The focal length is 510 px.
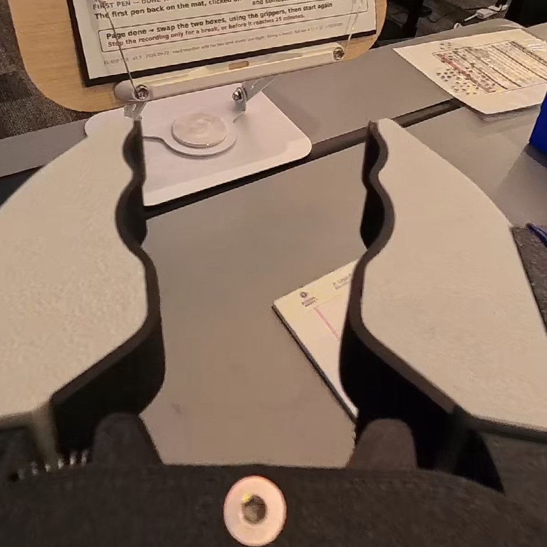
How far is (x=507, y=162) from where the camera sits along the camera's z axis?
1.946 feet

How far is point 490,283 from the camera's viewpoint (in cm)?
8.4

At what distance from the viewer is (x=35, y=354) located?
0.071 meters

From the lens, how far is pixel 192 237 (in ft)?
1.554

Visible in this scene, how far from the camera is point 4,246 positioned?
8.4 cm

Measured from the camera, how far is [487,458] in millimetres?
66

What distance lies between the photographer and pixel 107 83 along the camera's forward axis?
0.373 metres

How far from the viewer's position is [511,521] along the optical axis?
5.7 cm

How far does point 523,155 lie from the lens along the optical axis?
0.604 metres
